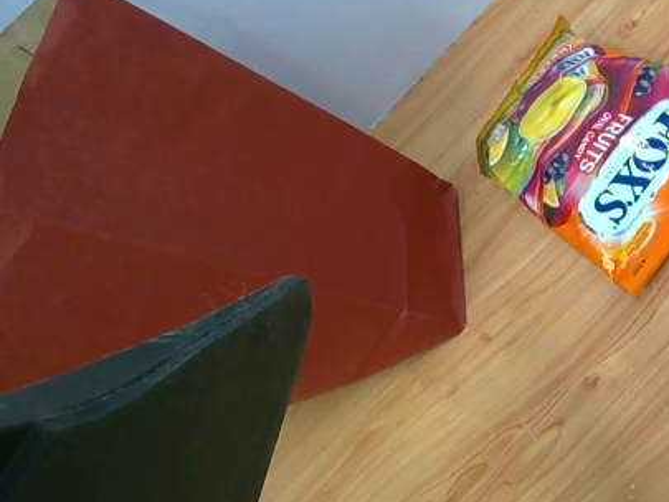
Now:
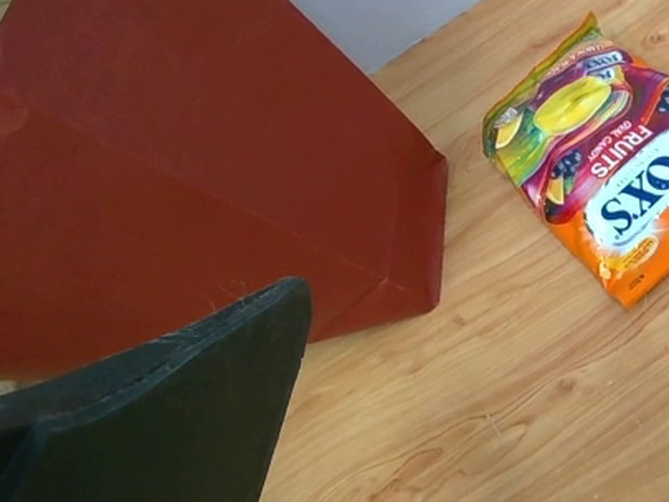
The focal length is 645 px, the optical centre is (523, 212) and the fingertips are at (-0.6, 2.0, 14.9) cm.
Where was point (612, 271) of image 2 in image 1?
[615, 262]
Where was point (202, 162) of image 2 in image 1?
[200, 236]
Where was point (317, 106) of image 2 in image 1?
[305, 163]
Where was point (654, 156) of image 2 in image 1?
[638, 140]
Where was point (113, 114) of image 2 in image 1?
[108, 211]
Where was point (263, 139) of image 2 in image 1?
[256, 204]
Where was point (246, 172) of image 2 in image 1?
[245, 237]
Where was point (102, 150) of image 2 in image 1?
[104, 244]
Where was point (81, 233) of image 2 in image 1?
[104, 320]
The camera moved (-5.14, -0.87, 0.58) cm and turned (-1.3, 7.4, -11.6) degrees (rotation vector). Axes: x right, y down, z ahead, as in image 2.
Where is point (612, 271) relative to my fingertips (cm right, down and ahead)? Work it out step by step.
In image 1: (615, 262)
Lens distortion: small
With the camera's turn undone = (615, 262) rotated by (1.3, -7.4, 11.6) degrees = (521, 256)
Disparity in x = 521 - 612 = -91 px
Pixels from centre = 521 - 523 = -2 px
Depth = (focal length * move right - pixels from centre * move ahead) / disparity = (645 * (-5.14) - (-2) * 0.58) / (-91) = (-3315.3 - (-1.16)) / (-91) = -3314.14 / (-91) = 36.4 cm
Right of the camera = (x - centre x) * depth / focal length = (612 - 523) * 36.4 / 645 = 5.0 cm
Down from the camera = (y - centre y) * depth / focal length = (271 - 212) * 36.4 / 645 = 3.3 cm
Offset = (right, down, depth) - fingertips = (5.0, 3.3, 36.4) - (-0.6, 2.0, 14.9) = (5.6, 1.3, 21.5) cm
Between the fingers? no
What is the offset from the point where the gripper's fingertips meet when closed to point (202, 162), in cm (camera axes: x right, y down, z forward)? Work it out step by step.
In image 1: (200, 236)
Lens distortion: small
With the camera's turn undone = (200, 236) rotated by (1.3, -7.4, 11.6) degrees = (92, 143)
Disparity in x = 92 - 202 = -110 px
Pixels from centre = 92 - 523 = -431 px
Depth = (focal length * move right - pixels from centre * move ahead) / disparity = (645 * (-5.14) - (-431) * 0.58) / (-110) = (-3315.3 - (-249.98)) / (-110) = -3065.32 / (-110) = 27.9 cm
Right of the camera = (x - centre x) * depth / focal length = (202 - 523) * 27.9 / 645 = -13.9 cm
Down from the camera = (y - centre y) * depth / focal length = (162 - 212) * 27.9 / 645 = -2.2 cm
Offset = (right, down, depth) - fingertips = (-13.9, -2.2, 27.9) - (-0.6, 2.0, 14.9) = (-13.3, -4.2, 13.0) cm
Between the fingers? no
